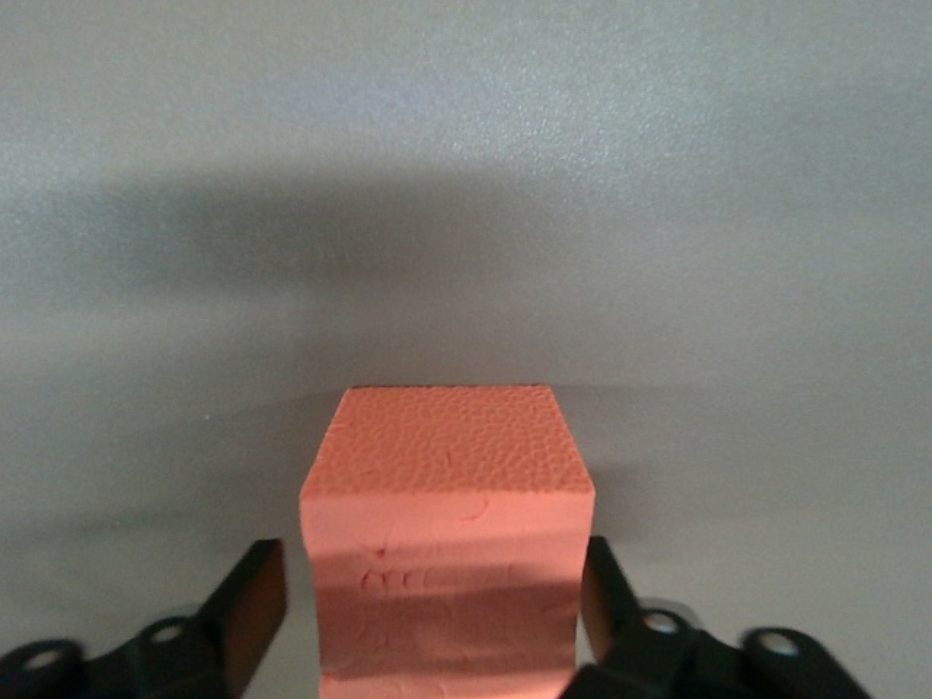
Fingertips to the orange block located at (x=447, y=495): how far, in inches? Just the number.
2.3
